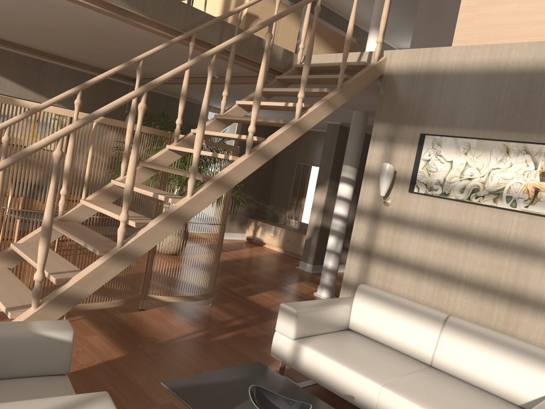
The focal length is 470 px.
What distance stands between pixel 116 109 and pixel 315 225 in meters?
3.57

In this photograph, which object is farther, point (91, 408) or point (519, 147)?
point (519, 147)

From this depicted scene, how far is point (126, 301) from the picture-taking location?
4.09 meters

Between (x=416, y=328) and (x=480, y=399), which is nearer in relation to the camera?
(x=480, y=399)

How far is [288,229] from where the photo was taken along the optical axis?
8.70 m

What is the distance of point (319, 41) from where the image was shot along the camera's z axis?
21.4 ft

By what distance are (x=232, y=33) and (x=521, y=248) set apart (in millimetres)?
2967

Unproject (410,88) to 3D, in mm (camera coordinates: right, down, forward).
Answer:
(1159, -979, 3974)

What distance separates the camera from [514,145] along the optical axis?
3337 mm

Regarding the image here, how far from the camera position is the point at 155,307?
4474mm

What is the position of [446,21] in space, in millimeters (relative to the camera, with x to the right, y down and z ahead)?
(2833, -2989, 7694)

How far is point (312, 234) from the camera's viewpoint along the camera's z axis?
754 cm

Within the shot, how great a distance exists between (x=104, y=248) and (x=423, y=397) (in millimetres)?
2013

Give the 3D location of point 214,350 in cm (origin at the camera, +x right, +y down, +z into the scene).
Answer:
(-46, 115, 373)

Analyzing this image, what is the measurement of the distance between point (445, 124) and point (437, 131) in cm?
8

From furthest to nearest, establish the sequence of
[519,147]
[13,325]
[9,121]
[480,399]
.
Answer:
[519,147], [9,121], [480,399], [13,325]

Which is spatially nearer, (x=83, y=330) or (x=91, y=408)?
(x=91, y=408)

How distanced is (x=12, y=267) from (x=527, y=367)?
10.9ft

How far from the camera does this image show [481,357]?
9.60ft

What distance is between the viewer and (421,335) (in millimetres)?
3208

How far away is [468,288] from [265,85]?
2554mm

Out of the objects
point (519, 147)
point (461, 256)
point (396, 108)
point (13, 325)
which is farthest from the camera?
point (396, 108)

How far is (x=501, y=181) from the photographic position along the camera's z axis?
338 cm
